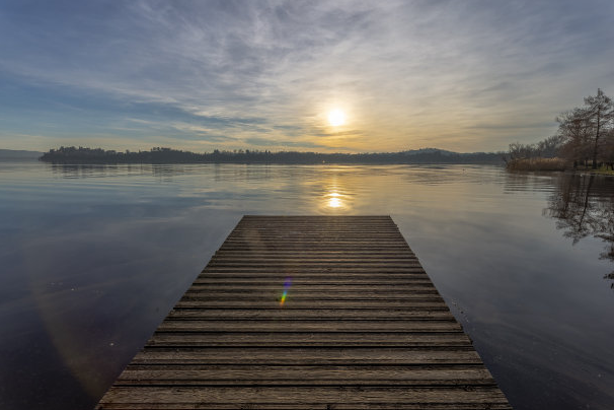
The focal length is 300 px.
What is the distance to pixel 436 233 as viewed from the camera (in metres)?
15.9

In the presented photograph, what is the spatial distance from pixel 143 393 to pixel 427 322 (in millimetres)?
4926

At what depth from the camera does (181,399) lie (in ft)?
13.3

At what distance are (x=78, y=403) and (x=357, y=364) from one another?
4.66 metres

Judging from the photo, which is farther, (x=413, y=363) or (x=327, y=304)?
(x=327, y=304)

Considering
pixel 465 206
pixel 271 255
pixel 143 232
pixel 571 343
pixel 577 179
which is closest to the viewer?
pixel 571 343

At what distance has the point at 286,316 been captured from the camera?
238 inches

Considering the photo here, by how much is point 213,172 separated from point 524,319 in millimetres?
76409

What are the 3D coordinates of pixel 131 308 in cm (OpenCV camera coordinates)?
(-483, 283, 818)

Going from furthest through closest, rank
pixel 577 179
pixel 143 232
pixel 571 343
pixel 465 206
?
pixel 577 179 → pixel 465 206 → pixel 143 232 → pixel 571 343

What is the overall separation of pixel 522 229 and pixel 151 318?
18578mm

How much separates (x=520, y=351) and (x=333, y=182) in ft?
142

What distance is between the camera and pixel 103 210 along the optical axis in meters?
21.9

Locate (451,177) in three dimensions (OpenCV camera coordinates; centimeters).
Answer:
(2871, -551, 5914)

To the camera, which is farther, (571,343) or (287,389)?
(571,343)

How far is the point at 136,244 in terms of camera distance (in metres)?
14.2

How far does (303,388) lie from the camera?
4.21 m

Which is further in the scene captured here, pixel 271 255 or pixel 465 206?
pixel 465 206

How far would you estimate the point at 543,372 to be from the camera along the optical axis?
554 centimetres

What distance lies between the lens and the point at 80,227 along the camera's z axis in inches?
668

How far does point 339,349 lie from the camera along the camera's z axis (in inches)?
198

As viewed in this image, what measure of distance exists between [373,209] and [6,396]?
20.6m

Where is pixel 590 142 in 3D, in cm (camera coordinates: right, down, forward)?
(6332, -1390, 6638)
